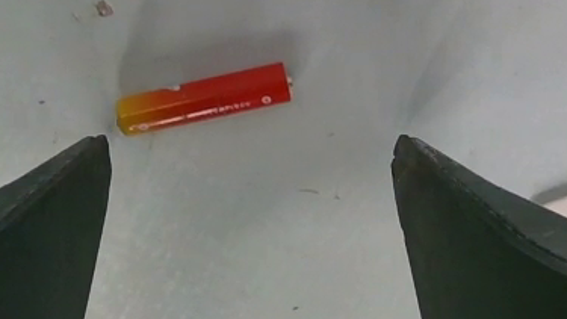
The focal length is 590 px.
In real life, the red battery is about 4 cm long.
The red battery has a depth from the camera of 14 cm.
